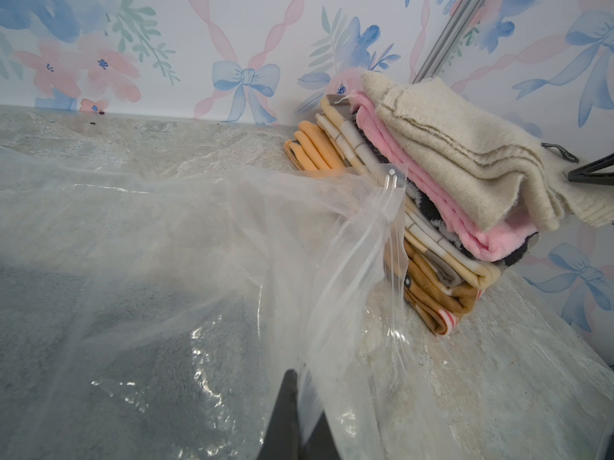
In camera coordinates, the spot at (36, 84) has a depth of 14.4 in.
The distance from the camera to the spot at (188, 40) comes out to 16.9 in.
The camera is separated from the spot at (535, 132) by 23.0 in.
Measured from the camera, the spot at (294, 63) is 21.6 in away.
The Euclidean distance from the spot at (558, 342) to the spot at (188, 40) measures 32.3 in.
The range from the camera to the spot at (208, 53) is 17.9 in.
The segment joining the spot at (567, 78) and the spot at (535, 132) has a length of 3.8 in.
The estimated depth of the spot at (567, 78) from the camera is 21.1 in.
